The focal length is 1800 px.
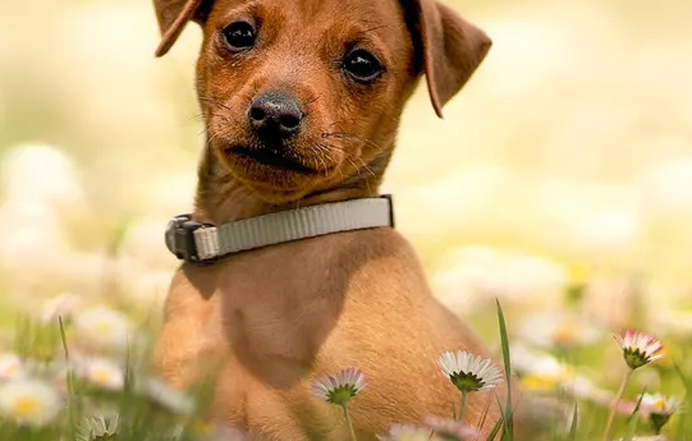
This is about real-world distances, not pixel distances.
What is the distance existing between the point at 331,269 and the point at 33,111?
18.3ft

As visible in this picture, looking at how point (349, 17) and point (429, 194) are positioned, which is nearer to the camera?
point (349, 17)

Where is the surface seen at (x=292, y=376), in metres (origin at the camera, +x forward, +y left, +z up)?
(4.12, 0.12, -0.36)

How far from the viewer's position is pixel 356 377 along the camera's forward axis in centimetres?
393

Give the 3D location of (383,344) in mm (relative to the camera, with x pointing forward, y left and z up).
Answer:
(4176, -84, -286)

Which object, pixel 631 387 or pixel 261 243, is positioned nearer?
pixel 261 243

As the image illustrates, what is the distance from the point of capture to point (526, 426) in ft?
14.5

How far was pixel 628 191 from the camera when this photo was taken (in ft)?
26.5

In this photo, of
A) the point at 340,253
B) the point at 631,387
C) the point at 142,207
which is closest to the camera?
the point at 340,253

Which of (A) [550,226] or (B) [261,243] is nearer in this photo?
(B) [261,243]

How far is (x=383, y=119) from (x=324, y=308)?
22.6 inches

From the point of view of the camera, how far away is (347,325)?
4.16m

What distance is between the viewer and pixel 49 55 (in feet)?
34.5

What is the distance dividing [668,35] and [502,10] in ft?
3.57

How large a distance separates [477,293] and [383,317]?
1.63 m

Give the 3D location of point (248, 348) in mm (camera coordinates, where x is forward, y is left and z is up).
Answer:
(4176, 226, -297)

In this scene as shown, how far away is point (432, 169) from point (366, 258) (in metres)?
4.71

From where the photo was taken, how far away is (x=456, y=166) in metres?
9.03

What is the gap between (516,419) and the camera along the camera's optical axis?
14.5 feet

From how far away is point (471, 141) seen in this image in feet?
31.2

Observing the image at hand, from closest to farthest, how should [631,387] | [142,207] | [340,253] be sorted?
[340,253] < [631,387] < [142,207]

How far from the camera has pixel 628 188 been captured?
8.19 metres

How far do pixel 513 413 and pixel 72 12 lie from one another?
25.3ft
